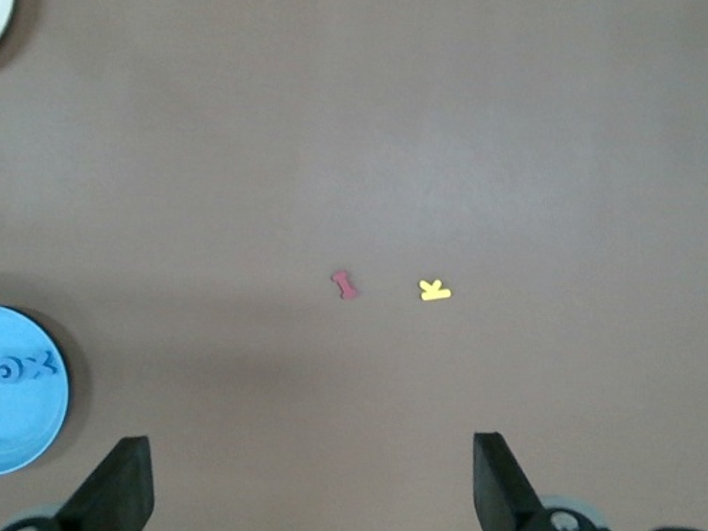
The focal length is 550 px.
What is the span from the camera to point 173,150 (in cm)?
62.3

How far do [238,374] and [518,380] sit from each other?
32.3 cm

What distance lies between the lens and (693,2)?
59.9cm

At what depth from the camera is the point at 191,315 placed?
25.03 inches

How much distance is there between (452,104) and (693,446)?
48.1cm

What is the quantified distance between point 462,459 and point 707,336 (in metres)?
0.313

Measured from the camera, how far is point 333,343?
635 millimetres

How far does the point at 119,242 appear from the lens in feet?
2.072

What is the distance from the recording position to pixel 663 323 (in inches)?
24.66

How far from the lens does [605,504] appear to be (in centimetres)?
64.2

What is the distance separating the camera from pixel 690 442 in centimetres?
63.6

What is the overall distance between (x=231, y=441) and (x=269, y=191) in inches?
11.56

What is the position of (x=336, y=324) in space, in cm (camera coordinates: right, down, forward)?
(-2.1, 6.8, 63.4)

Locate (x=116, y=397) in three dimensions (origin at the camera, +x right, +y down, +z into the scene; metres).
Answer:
(-0.278, 0.154, 0.644)

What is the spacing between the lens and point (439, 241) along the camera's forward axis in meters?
0.624

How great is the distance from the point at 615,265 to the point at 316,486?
0.428 metres

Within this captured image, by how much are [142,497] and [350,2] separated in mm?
588

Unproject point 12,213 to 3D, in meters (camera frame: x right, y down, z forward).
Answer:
(-0.400, -0.061, 0.631)
